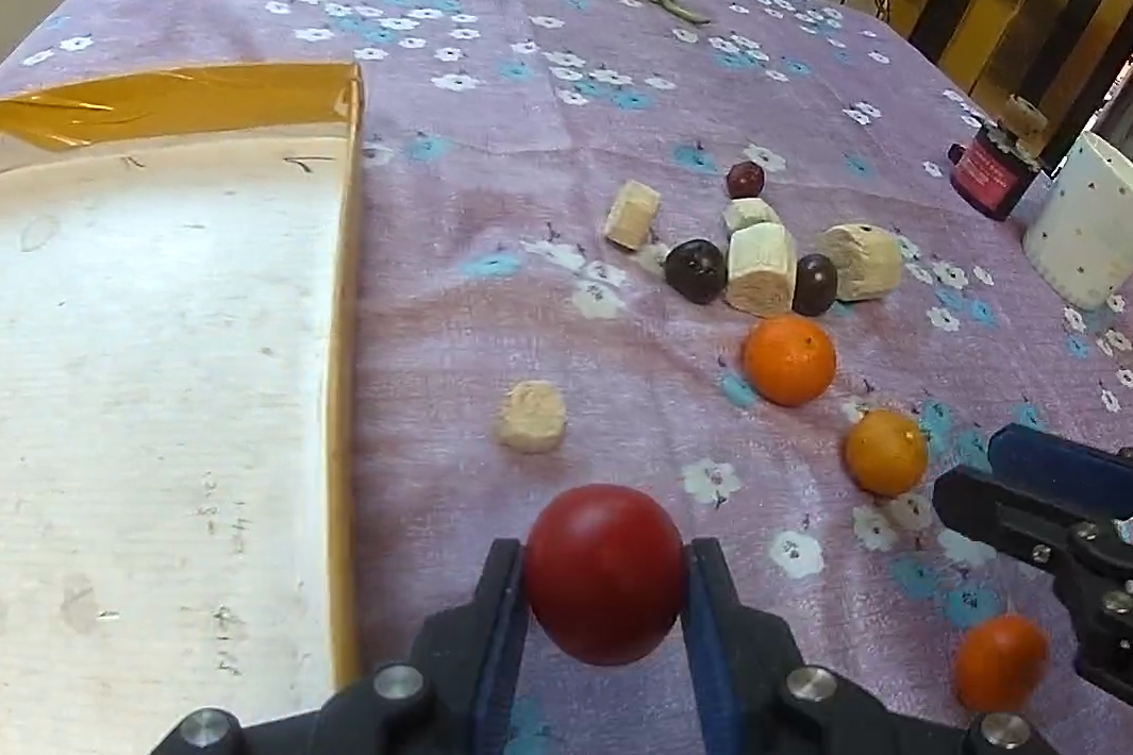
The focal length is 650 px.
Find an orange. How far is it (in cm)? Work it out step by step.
Location: (784, 354)
Edge pixels: (756, 326), (823, 393)
Size in pixels = sqrt((823 - 756)^2 + (393 - 326)^2) = 95 px
Physical size ≈ 3.6 cm
Distance = focal length * physical size / size in pixels = 650 * 3.6 / 95 = 24.6 cm
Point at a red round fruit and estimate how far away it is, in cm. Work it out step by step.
Location: (601, 560)
Edge pixels: (523, 574), (683, 574)
Size in pixels = 683 - 523 = 160 px
Physical size ≈ 2.7 cm
Distance = focal length * physical size / size in pixels = 650 * 2.7 / 160 = 11.0 cm
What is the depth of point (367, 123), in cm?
29.7
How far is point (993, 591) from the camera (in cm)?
21.3
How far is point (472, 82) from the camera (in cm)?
34.3
